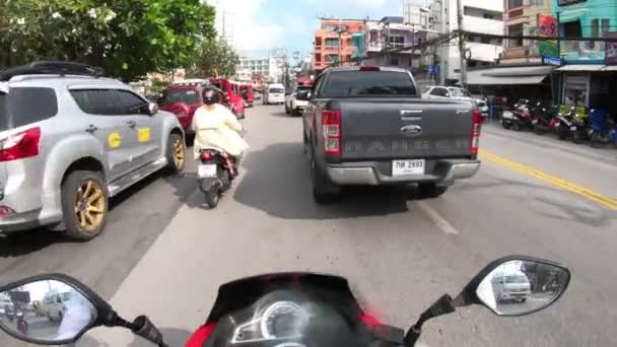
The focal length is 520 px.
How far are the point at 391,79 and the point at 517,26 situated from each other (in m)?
30.9

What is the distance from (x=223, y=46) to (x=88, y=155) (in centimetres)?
5707

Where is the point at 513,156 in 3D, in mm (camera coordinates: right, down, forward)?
(4741, -386, 12086)

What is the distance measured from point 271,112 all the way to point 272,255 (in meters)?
26.4

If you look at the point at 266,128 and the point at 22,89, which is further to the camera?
the point at 266,128

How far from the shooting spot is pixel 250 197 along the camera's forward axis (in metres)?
7.64

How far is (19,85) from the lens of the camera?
516 centimetres

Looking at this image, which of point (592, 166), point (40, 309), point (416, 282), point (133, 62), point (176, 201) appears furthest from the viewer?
point (133, 62)

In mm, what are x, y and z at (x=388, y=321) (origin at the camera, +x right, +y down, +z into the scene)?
(558, 1034, 3670)

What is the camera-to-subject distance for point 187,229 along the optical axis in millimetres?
6059

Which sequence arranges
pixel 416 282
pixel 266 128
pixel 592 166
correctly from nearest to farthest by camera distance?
pixel 416 282 < pixel 592 166 < pixel 266 128

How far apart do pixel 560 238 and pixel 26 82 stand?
18.9 feet

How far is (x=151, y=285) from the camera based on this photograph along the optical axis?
4402 millimetres

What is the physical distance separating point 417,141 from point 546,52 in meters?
20.3

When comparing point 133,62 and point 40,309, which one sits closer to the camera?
point 40,309

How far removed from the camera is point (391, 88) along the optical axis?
8172 mm

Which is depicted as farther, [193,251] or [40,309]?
[193,251]

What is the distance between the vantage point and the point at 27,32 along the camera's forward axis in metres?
11.2

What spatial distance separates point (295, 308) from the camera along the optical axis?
1654mm

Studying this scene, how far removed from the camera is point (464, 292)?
1.87m

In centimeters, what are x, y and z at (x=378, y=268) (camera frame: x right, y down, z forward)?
(63, 85, 471)

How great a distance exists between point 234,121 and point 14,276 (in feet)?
11.9

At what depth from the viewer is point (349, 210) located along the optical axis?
6715 millimetres
